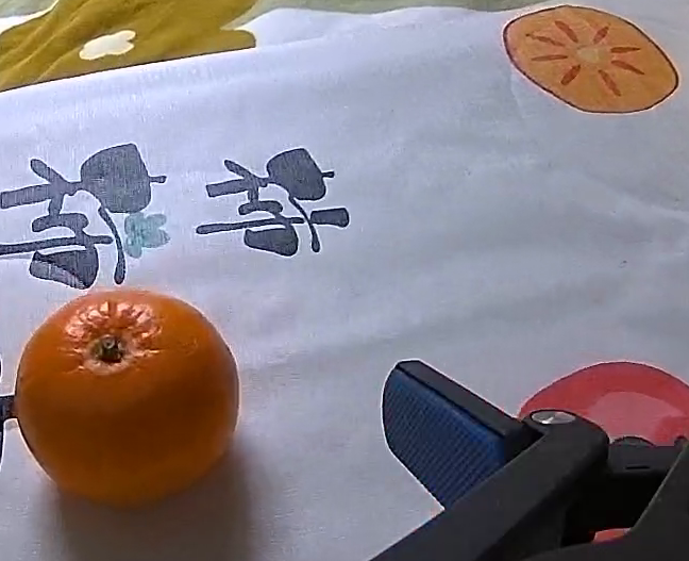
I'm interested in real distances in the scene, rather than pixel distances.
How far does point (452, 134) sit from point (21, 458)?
197 millimetres

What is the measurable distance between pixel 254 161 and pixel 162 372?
12.7cm

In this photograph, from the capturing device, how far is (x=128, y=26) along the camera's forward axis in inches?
26.00

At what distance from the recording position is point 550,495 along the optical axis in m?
0.090

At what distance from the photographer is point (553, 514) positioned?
9.2cm

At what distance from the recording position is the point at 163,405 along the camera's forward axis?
0.186 m

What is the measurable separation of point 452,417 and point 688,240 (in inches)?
7.54

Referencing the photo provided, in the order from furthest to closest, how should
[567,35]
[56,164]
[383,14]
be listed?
[383,14]
[567,35]
[56,164]

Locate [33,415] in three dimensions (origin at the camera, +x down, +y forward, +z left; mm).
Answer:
(35, 183, 75)

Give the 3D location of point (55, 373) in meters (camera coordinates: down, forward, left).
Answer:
(0.023, 0.183, 0.069)

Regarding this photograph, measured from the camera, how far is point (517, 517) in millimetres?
85

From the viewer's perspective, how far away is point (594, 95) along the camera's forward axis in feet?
1.071

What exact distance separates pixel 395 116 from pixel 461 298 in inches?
3.62

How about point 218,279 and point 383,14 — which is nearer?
point 218,279

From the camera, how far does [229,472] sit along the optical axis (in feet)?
0.704

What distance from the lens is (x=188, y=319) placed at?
0.201m

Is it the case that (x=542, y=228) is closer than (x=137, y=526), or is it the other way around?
(x=137, y=526)

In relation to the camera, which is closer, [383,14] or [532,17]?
[532,17]

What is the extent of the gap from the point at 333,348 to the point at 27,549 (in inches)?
4.21

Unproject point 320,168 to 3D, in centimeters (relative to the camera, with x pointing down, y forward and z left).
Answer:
(-4.1, 29.3, 0.9)

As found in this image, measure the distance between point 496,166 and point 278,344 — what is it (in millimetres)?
113

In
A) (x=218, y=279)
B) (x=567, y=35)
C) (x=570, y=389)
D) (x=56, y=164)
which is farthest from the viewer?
(x=567, y=35)

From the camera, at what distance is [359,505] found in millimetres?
211
